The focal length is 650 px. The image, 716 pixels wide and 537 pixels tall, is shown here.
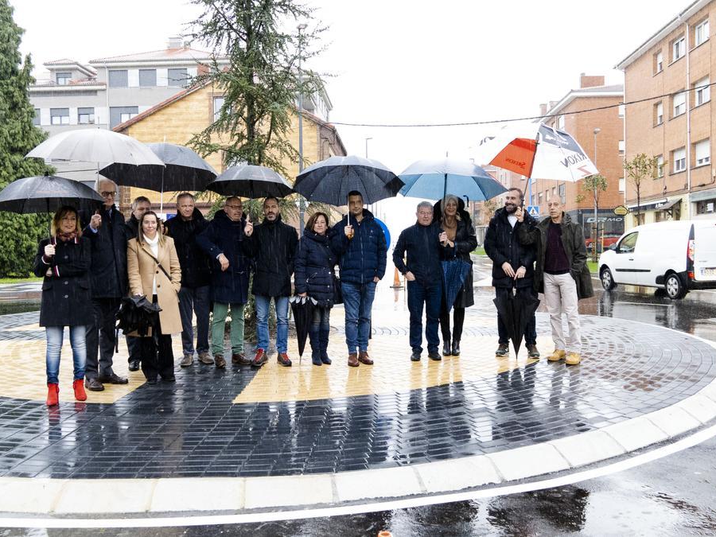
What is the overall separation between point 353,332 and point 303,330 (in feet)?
1.96

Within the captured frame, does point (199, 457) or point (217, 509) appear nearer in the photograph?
point (217, 509)

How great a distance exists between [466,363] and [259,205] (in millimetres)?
4687

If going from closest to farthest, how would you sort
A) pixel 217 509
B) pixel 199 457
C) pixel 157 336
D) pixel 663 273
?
pixel 217 509, pixel 199 457, pixel 157 336, pixel 663 273

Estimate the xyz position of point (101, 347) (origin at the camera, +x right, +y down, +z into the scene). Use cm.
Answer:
(-281, 86, 712)

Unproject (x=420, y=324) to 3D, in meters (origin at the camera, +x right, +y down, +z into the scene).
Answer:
(0.77, 0.70, 8.00)

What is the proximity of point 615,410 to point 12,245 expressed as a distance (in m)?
32.5

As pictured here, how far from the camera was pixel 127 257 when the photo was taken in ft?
22.2

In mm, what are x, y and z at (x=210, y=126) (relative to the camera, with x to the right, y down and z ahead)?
(-2530, -2427, 11122)

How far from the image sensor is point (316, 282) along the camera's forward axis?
7585 mm

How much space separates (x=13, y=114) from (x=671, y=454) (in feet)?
119

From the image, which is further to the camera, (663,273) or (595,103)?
(595,103)

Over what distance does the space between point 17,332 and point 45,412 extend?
618 centimetres

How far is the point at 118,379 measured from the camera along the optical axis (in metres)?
7.01

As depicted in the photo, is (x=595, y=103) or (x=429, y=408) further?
(x=595, y=103)

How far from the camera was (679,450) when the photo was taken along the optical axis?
188 inches

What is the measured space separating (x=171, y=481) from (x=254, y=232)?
4023 mm

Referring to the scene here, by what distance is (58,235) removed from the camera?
20.0 feet

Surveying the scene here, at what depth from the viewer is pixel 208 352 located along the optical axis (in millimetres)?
8134

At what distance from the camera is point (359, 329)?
784cm

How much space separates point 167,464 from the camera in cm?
440

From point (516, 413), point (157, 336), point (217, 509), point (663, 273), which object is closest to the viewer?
point (217, 509)

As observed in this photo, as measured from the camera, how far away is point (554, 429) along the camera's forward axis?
5.09 meters
